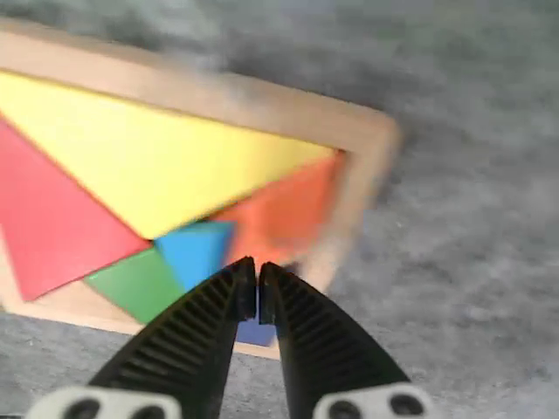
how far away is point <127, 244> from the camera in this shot ~5.7 inches
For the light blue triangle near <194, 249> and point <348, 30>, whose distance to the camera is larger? the light blue triangle near <194, 249>
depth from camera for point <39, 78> ~4.3 inches
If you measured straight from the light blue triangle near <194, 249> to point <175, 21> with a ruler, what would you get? ~3.0 inches
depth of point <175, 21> ~3.9 inches
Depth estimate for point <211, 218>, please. ~5.4 inches
